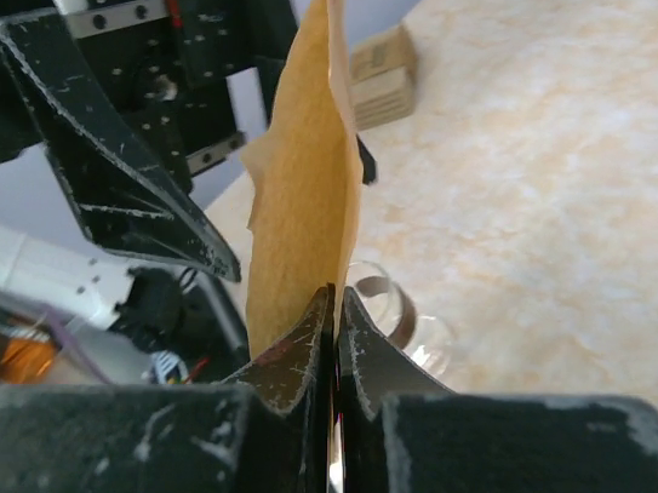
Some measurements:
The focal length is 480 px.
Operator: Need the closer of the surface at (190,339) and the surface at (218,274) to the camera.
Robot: I'd say the surface at (218,274).
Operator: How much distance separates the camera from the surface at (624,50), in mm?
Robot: It's about 541 millimeters away.
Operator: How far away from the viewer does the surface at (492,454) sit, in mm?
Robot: 31 millimeters, roughly.
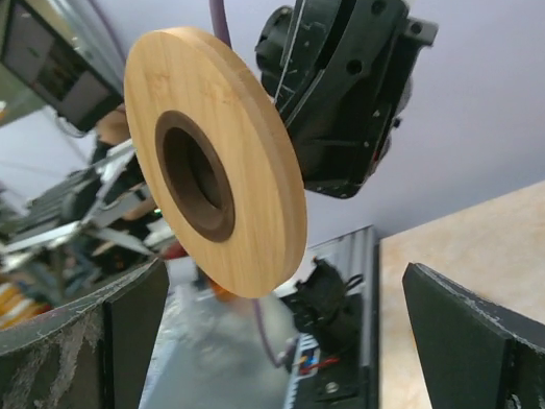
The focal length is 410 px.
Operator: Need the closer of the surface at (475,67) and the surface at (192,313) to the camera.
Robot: I'd say the surface at (475,67).
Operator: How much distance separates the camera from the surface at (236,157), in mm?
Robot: It's about 146 millimeters away.
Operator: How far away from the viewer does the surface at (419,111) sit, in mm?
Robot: 733 millimeters, roughly.
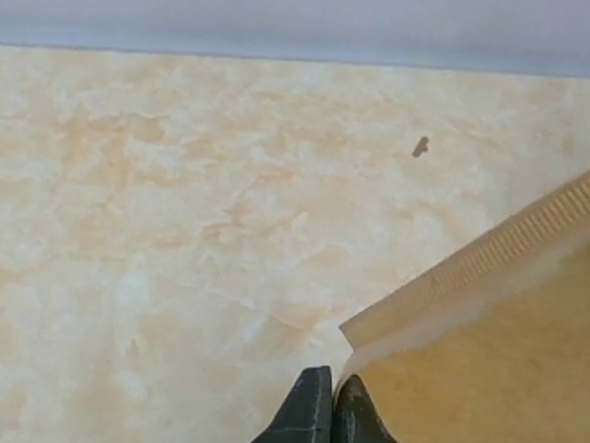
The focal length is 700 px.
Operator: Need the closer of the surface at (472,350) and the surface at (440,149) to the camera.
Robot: I'd say the surface at (472,350).
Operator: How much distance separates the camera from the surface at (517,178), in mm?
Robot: It's about 583 millimeters away.
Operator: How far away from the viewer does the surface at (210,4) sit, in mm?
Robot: 590 millimeters, roughly.
